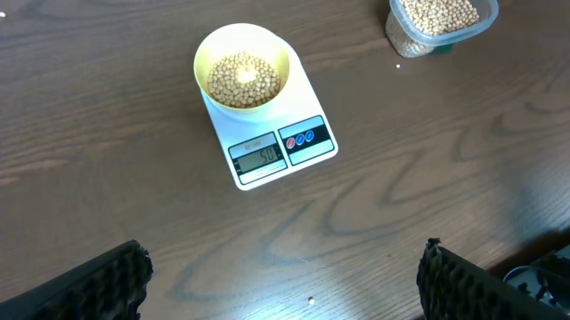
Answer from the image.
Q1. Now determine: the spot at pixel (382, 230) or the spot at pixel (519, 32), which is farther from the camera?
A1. I'd go with the spot at pixel (519, 32).

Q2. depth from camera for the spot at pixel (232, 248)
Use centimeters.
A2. 37.6 centimeters, roughly.

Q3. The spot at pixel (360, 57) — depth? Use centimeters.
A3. Roughly 47.1 centimeters from the viewpoint.

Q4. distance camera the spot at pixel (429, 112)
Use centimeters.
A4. About 45.8 centimeters from the camera.

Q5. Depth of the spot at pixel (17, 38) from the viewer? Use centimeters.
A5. Roughly 41.8 centimeters from the viewpoint.

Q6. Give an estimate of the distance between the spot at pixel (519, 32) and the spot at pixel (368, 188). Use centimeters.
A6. Close to 42.4 centimeters.

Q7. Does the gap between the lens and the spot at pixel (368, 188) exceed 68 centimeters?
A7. no

